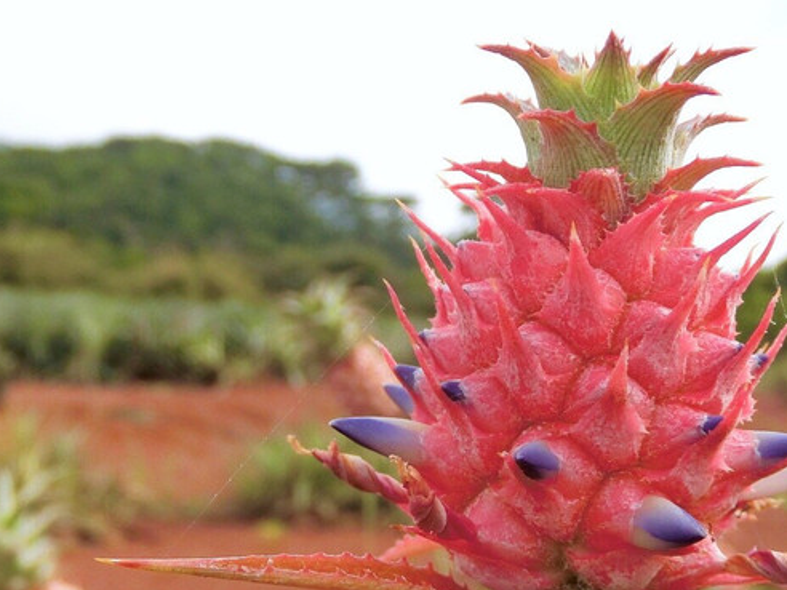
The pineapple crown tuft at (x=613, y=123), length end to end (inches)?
Approx. 1.8 inches.
